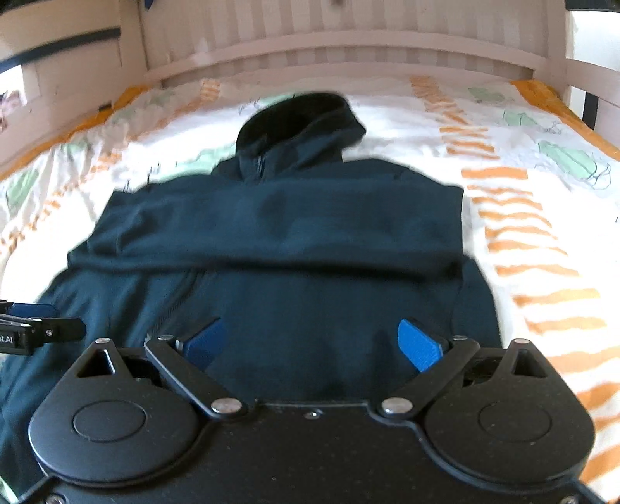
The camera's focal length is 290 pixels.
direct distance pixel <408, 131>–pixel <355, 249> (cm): 37.5
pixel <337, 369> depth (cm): 14.9
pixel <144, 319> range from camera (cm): 19.4
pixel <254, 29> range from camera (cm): 91.7
